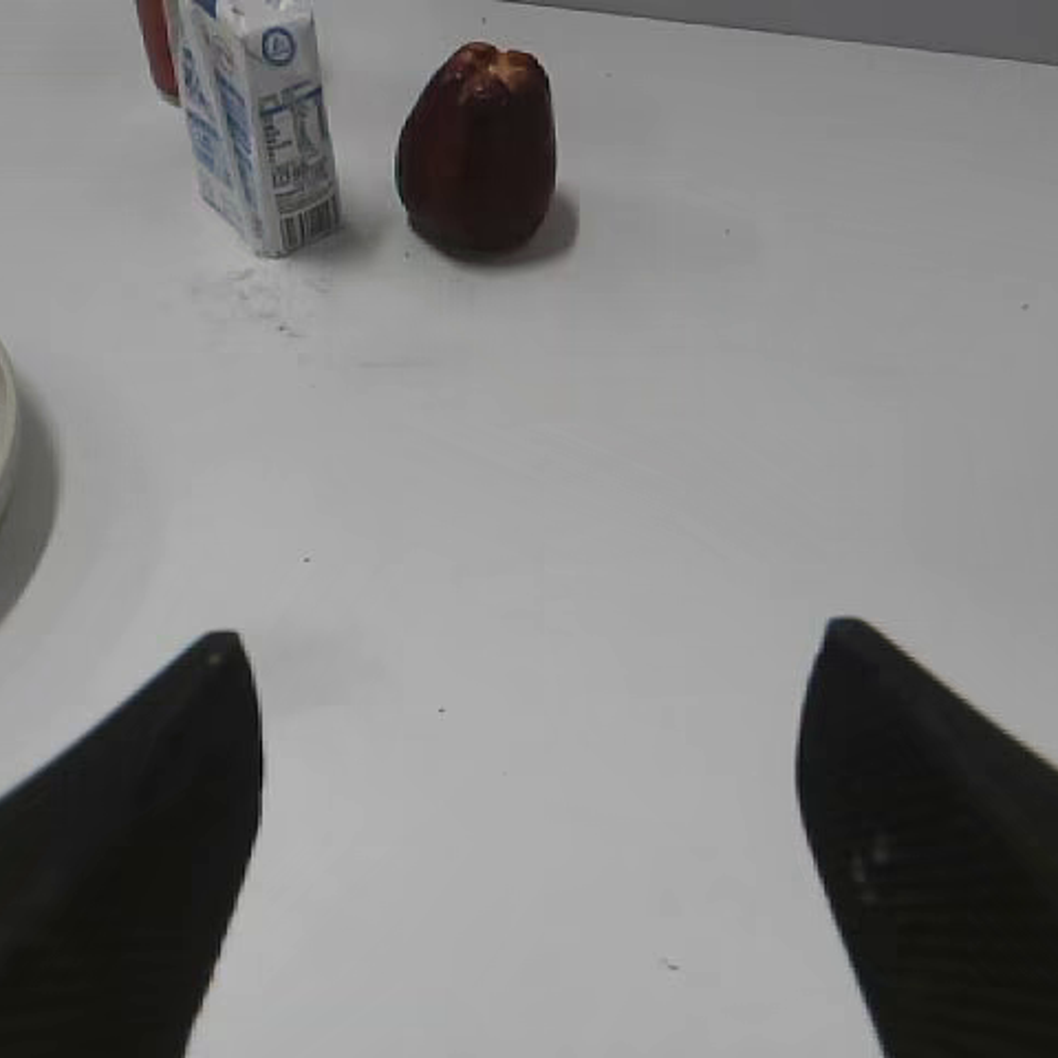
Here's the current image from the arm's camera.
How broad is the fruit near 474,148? 7.1 centimetres.
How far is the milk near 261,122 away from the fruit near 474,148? 8.8 centimetres.
